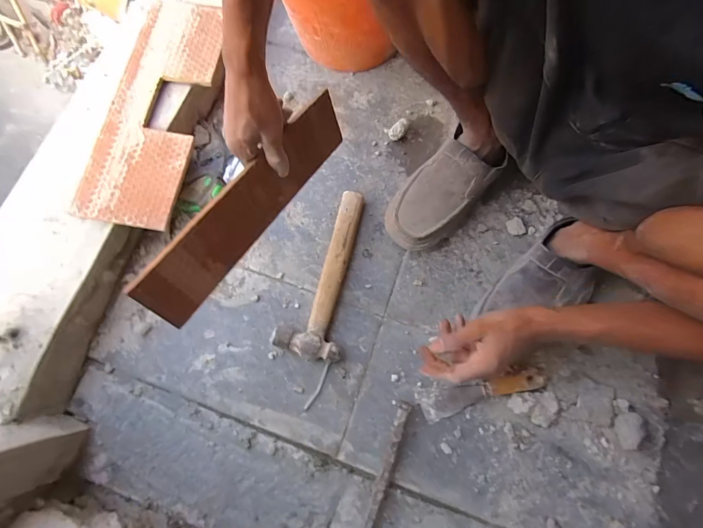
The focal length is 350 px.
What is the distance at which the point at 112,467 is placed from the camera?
18.66 inches

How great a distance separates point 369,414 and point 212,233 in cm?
31.3

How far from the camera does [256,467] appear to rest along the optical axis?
0.477 metres

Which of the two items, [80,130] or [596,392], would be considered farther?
[80,130]

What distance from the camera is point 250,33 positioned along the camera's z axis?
313 mm

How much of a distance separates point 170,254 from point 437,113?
471mm

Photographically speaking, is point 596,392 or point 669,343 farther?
point 596,392

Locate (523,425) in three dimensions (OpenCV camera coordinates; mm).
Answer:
(226, 212, 467)

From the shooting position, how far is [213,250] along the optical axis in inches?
15.18

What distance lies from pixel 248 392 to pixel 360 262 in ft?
0.796

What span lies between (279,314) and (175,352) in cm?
15.7

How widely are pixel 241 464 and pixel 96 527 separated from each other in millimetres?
178

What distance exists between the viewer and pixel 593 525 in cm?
43.5

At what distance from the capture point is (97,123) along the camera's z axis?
53.8 centimetres

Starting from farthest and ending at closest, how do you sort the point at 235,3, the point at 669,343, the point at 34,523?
the point at 34,523, the point at 669,343, the point at 235,3

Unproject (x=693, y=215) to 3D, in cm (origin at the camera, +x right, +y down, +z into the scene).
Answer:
(23.1, -3.2, 24.0)

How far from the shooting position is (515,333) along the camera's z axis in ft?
1.276

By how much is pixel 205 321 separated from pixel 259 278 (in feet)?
0.324

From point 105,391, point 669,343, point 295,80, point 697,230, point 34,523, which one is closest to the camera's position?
point 697,230

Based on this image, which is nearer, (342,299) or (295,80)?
(342,299)

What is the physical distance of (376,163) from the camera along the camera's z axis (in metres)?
0.573

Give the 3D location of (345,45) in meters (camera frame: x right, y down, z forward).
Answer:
(-0.009, -0.336, 0.547)

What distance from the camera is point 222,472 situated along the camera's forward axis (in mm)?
476
